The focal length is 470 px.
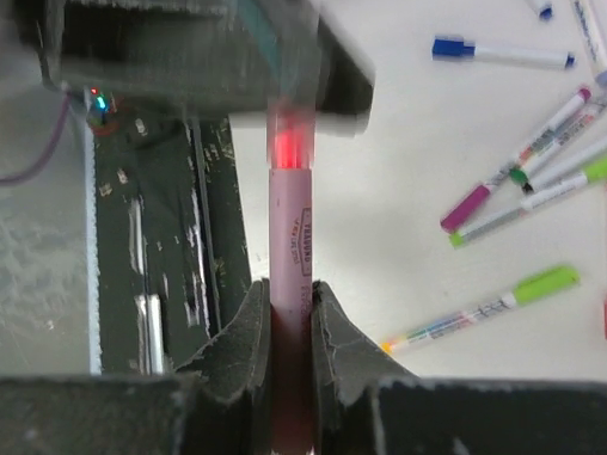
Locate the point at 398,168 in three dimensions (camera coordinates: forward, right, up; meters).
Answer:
(0.373, 0.076, 0.047)

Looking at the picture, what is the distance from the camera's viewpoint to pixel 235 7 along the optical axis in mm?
112

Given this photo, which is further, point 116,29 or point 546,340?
point 546,340

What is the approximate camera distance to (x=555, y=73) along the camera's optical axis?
351 mm

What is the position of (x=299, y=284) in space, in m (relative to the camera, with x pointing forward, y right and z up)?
(0.117, -0.001, -0.014)

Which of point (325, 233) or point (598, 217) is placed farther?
point (325, 233)

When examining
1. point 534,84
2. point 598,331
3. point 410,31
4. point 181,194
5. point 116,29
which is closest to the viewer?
point 116,29

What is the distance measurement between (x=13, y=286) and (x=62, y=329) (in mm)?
87

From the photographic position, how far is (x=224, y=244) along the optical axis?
16.40 inches

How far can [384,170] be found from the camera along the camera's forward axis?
377mm

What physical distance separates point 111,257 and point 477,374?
0.335 metres

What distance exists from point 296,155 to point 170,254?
33.3 centimetres

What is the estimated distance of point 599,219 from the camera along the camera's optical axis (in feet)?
1.035

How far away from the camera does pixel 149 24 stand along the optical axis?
0.126m

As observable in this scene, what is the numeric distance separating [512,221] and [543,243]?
0.025 m

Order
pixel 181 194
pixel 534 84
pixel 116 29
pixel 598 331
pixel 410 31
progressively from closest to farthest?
pixel 116 29 → pixel 598 331 → pixel 534 84 → pixel 410 31 → pixel 181 194

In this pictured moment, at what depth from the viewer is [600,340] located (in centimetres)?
29.7

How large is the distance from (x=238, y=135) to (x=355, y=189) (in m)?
0.128

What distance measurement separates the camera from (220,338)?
0.097 meters

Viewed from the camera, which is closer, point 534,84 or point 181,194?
point 534,84

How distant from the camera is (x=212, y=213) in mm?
429

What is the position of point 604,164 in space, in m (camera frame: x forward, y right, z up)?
(0.315, 0.203, 0.043)

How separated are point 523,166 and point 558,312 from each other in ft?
0.341
